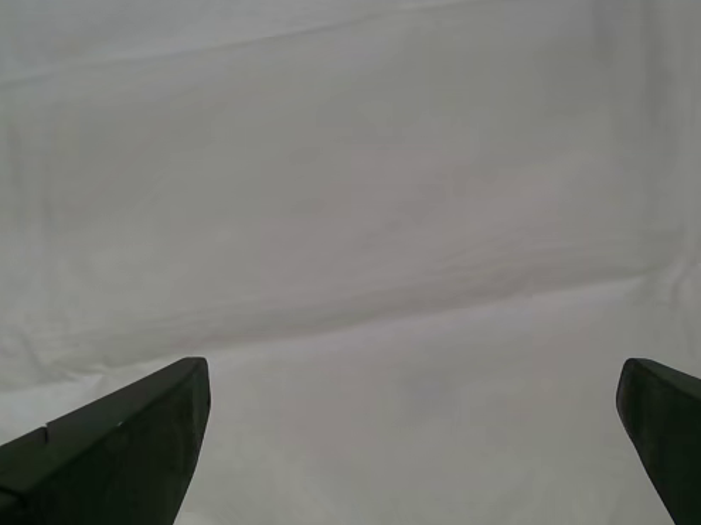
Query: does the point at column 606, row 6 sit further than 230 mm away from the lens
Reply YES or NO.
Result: YES
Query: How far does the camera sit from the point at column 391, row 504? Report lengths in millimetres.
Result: I'd say 262 mm.
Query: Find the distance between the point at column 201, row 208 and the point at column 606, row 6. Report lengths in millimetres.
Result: Just about 246 mm.
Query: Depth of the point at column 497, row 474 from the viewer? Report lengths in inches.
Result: Looks like 10.3 in.
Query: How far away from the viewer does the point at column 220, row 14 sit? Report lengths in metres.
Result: Approximately 0.320 m.
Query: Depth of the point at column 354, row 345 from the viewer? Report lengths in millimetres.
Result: About 279 mm.
